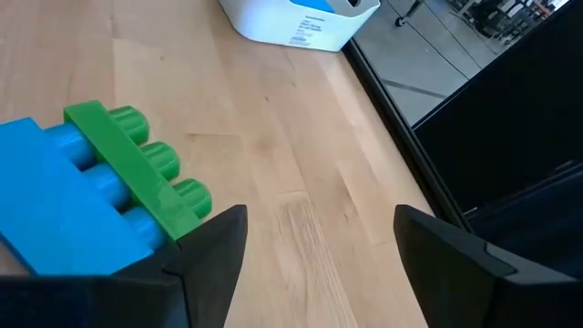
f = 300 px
The side of the gripper that the smooth green bar @ <157, 195> is on is the left.
Depth aside, aligning with the blue block @ <67, 233> needs a move of 4.4 in left and 0.7 in down.
To be aimed dead at the white bin @ <280, 22>, I should move in my camera view up.
The lateral shift required before the jaws line up with the white bin @ <280, 22> is 1.1 in left.
From the viewpoint of this photo, the blue block @ <67, 233> is 5.1 in away.
In the gripper's forward direction, the gap from the tips to the smooth green bar @ <157, 195> measures 1.9 in.
